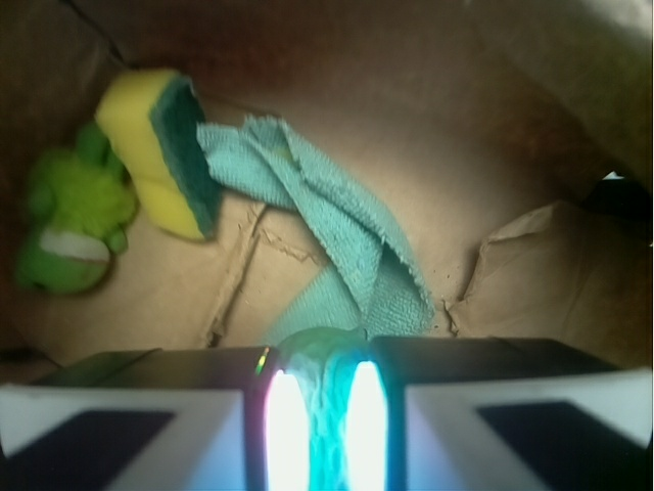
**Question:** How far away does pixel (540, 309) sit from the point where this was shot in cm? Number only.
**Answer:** 15.5

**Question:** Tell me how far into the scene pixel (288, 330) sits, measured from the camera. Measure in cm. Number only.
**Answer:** 15.2

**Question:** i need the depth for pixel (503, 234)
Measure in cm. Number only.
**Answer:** 15.4

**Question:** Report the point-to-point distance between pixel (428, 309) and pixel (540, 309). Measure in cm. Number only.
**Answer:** 6.3

